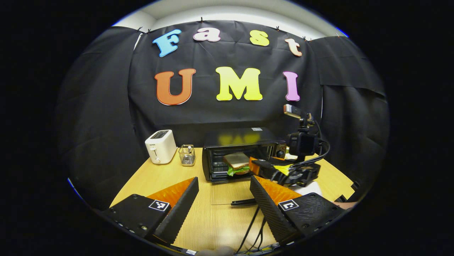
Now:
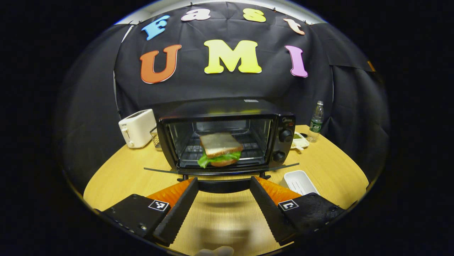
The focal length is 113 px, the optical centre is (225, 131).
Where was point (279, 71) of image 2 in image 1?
[276, 97]
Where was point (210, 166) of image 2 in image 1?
[235, 174]
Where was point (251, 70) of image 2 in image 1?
[254, 98]
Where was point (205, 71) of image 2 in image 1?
[217, 98]
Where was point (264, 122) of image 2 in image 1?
[267, 146]
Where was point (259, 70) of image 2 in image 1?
[261, 98]
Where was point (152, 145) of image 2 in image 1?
[177, 161]
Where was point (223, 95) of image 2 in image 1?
[231, 119]
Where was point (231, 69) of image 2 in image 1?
[238, 97]
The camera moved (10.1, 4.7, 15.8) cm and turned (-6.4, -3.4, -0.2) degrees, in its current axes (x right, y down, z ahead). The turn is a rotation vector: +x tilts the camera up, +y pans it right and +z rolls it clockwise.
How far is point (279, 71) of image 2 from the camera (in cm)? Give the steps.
In image 1: (276, 97)
Lens distortion: too large to triangulate
Depth ≈ 55.4 cm
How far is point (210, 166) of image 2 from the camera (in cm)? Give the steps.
In image 1: (235, 174)
Lens distortion: too large to triangulate
Depth ≈ 28.6 cm
